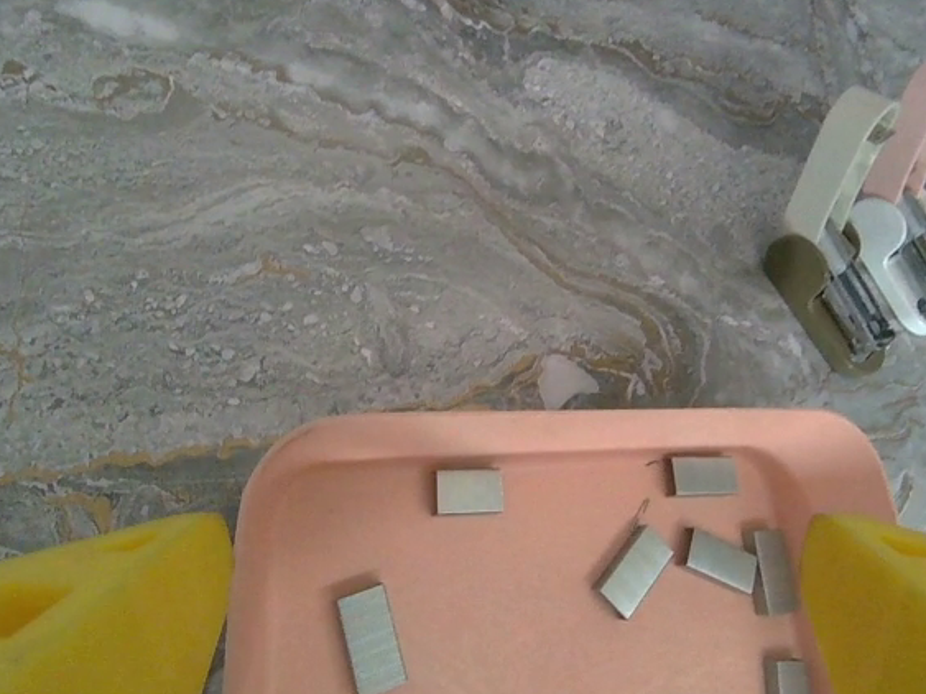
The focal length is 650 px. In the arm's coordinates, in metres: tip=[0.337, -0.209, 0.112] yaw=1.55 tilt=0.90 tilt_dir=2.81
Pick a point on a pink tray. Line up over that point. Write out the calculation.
Pink tray: pixel (500, 615)
Going straight down, the gripper lands at: (393, 562)
Error right in the image ≈ 0.031 m
Error up in the image ≈ -0.013 m
Image right, in the arm's axes = (cos(yaw), sin(yaw)) = (cos(1.55), sin(1.55)) = (0.021, 1.000)
Image up, in the arm's axes = (-sin(yaw), cos(yaw)) = (-1.000, 0.021)
Move = error right × image right + error up × image up = 0.031 × (0.021, 1.000) + (-0.013) × (-1.000, 0.021) = (0.014, 0.031) m
Goal = tip + move = (0.337, -0.209) + (0.014, 0.031) = (0.351, -0.178) m
Length of the move = √(0.014² + 0.031²) = 0.034 m
Lined up before the move (within 0.02 m)? 0.034 ≥ 0.02, so no
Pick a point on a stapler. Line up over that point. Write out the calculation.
Stapler: pixel (814, 270)
Going straight down, the gripper lands at: (393, 562)
Error right in the image ≈ 0.151 m
Error up in the image ≈ 0.104 m
Image right, in the arm's axes = (cos(yaw), sin(yaw)) = (cos(1.55), sin(1.55)) = (0.021, 1.000)
Image up, in the arm's axes = (-sin(yaw), cos(yaw)) = (-1.000, 0.021)
Move = error right × image right + error up × image up = 0.151 × (0.021, 1.000) + 0.104 × (-1.000, 0.021) = (-0.101, 0.153) m
Goal = tip + move = (0.337, -0.209) + (-0.101, 0.153) = (0.236, -0.056) m
Length of the move = √((-0.101)² + 0.153²) = 0.183 m
Lined up before the move (within 0.02 m)? 0.183 ≥ 0.02, so no
